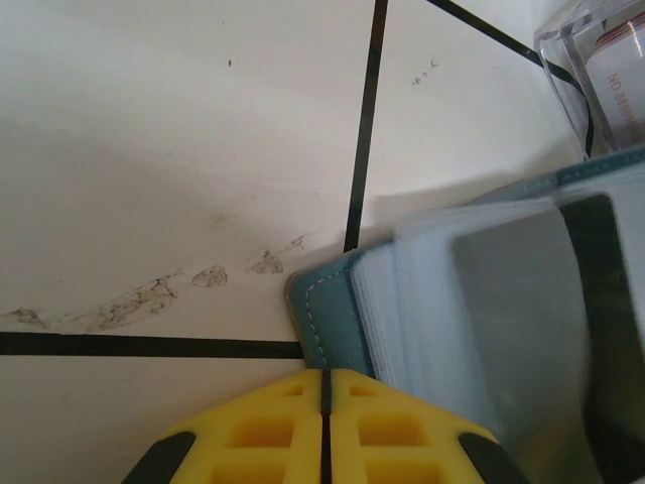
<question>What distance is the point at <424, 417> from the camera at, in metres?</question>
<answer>0.068 m</answer>
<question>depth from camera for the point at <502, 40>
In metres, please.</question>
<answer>0.127 m</answer>
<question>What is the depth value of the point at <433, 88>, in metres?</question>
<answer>0.113 m</answer>
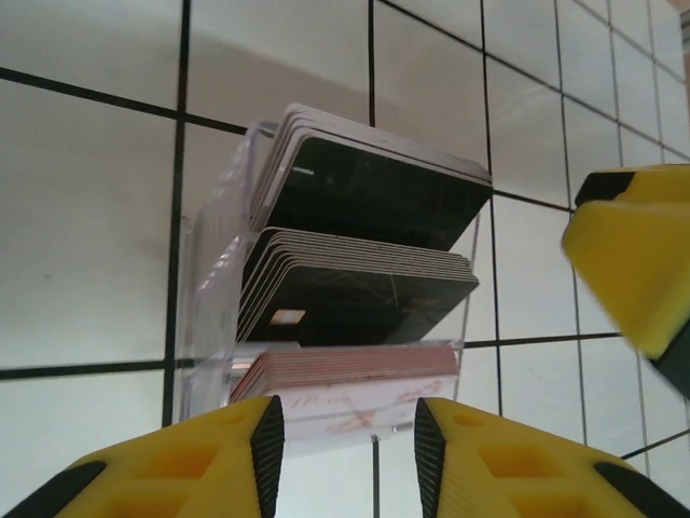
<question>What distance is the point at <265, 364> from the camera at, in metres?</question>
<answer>0.132 m</answer>
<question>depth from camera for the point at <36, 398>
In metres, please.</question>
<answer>0.140 m</answer>
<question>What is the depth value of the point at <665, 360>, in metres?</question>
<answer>0.095 m</answer>
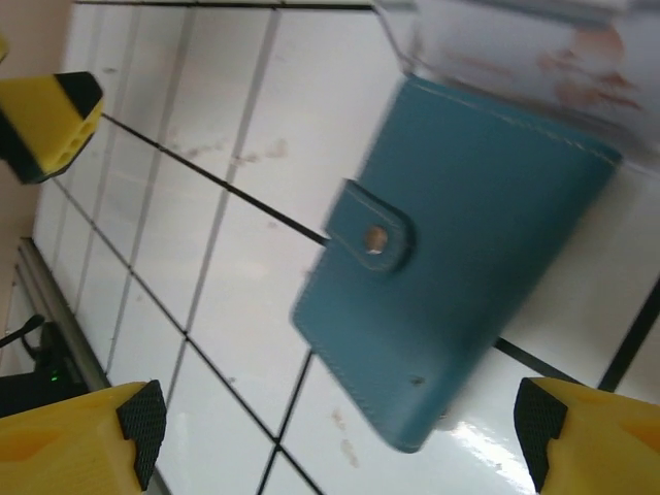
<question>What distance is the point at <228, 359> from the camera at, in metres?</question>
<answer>0.224 m</answer>
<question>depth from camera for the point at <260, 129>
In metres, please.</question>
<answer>0.214 m</answer>
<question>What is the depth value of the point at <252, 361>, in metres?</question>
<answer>0.209 m</answer>
